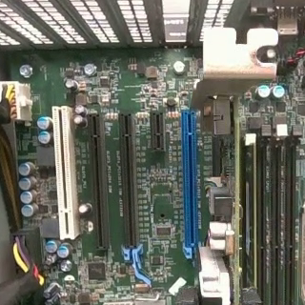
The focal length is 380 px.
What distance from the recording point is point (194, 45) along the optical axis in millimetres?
252

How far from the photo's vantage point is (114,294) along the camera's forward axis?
0.260 metres

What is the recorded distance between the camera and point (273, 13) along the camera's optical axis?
234 mm

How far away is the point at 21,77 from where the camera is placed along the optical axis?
10.30 inches

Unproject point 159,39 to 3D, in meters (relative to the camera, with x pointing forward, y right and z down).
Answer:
(0.240, 0.005, -0.069)

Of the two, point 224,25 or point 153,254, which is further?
point 153,254

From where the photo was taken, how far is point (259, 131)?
0.244 metres

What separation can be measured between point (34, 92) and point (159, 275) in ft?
0.490

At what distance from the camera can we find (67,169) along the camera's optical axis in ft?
0.814

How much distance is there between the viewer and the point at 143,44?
0.249 meters

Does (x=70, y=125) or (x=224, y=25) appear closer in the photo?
(x=224, y=25)

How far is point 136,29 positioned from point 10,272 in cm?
17.5

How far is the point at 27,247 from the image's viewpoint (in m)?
0.239

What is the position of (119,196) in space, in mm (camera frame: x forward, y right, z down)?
(258, -22, 30)

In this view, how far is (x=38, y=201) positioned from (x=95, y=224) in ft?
0.136

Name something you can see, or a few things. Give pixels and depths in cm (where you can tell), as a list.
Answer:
- gpu [217,275]
- motherboard [157,210]: 25.7 cm

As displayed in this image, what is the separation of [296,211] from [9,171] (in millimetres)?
194
